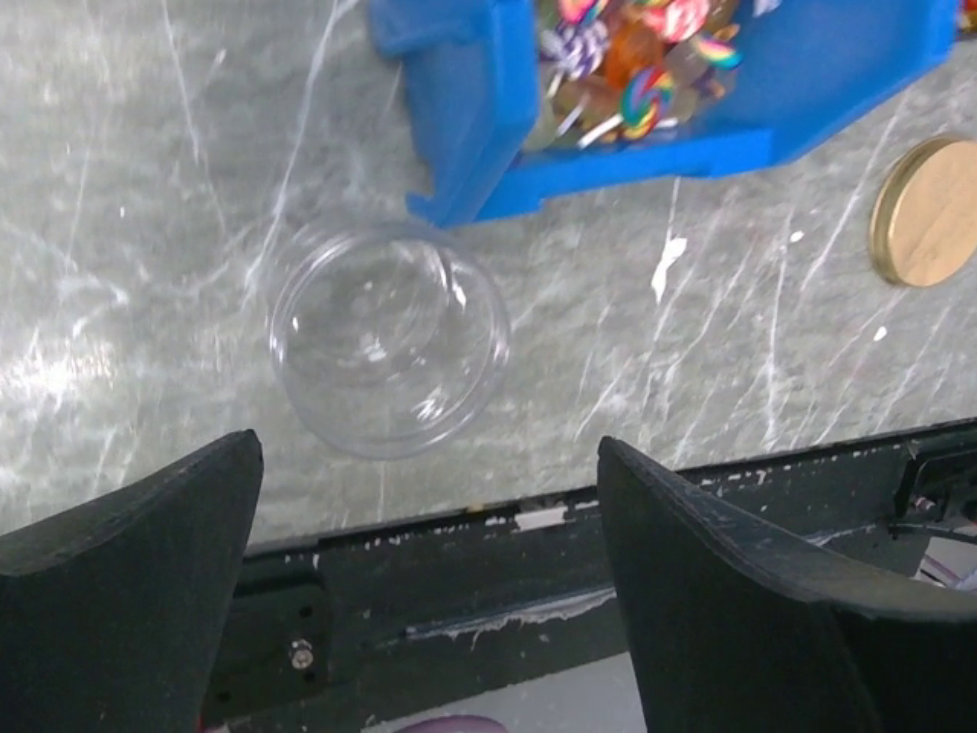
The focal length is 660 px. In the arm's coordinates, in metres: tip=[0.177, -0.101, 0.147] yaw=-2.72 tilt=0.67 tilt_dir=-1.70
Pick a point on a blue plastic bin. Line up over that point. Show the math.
Blue plastic bin: pixel (834, 52)
Going straight down, the gripper lands at: (310, 309)
Offset right in the picture ≈ 0.166 m
Offset up in the picture ≈ 0.097 m
Picture right, in the arm's axes = (cos(yaw), sin(yaw)) = (cos(-2.72), sin(-2.72)) = (-0.912, -0.409)
Picture up, in the arm's axes = (-sin(yaw), cos(yaw)) = (0.409, -0.912)
Move = offset right * picture right + offset up * picture up = 0.166 * (-0.912, -0.409) + 0.097 * (0.409, -0.912) = (-0.112, -0.156) m
Target = tip + move = (0.177, -0.101) + (-0.112, -0.156) = (0.065, -0.257) m
Distance to move = sqrt((-0.112)^2 + (-0.156)^2) = 0.192 m
Lined up before the move (within 0.02 m)? 0.192 >= 0.02, so no
